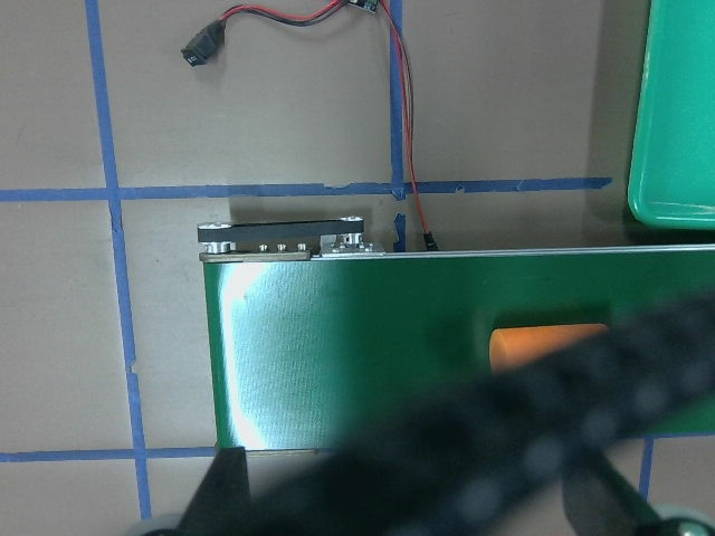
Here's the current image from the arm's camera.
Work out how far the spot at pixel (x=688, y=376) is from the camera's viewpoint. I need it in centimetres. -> Depth: 25.3 centimetres.
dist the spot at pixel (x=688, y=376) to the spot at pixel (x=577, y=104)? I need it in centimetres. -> Roughly 26.2 centimetres.
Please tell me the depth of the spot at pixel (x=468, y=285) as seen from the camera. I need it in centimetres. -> Maybe 38.4 centimetres.
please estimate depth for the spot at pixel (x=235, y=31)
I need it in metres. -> Around 0.411 metres.
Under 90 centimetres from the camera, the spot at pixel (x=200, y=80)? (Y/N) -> Y.
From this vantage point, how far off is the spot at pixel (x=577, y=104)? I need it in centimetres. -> The spot at pixel (x=577, y=104) sits about 43.1 centimetres away.
